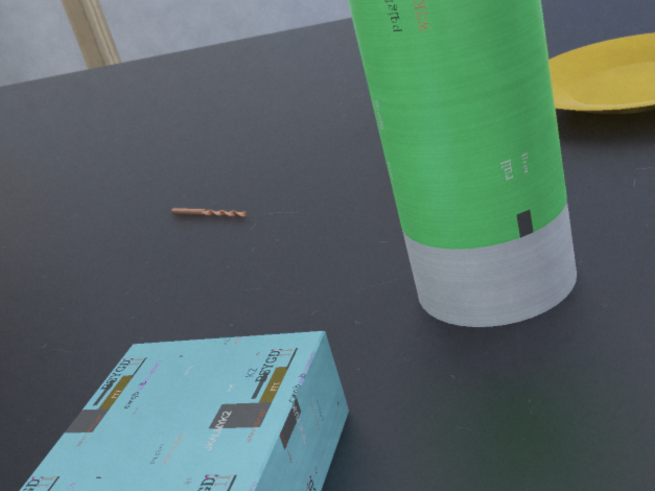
What is the Euclidean distance between the plate @ (x=649, y=70) and point (x=511, y=29)?
1) 19 centimetres
2) 33 centimetres
3) 94 centimetres
4) 56 centimetres
-> 2) 33 centimetres
Which is further into the scene, point (x=345, y=28) or the plate @ (x=649, y=70)?
1) the plate @ (x=649, y=70)
2) point (x=345, y=28)
-> 2) point (x=345, y=28)
I'd like the distance from the camera to point (x=89, y=166).
1) 28 centimetres
2) 46 centimetres
3) 17 centimetres
4) 74 centimetres
-> 4) 74 centimetres
What's the depth to point (x=511, y=29)?
1) 30 centimetres
2) 52 centimetres
-> 1) 30 centimetres
How far away does point (x=575, y=228) sit from the point where this was shot?
1) 41 centimetres
2) 91 centimetres
3) 437 centimetres
4) 199 centimetres
-> 1) 41 centimetres
How far away from the viewer does point (x=592, y=458) sit?
1) 6 centimetres
2) 10 centimetres
3) 16 centimetres
4) 27 centimetres
-> 4) 27 centimetres
which one is more distant point (x=261, y=437) or point (x=381, y=162)
1) point (x=261, y=437)
2) point (x=381, y=162)
-> 2) point (x=381, y=162)
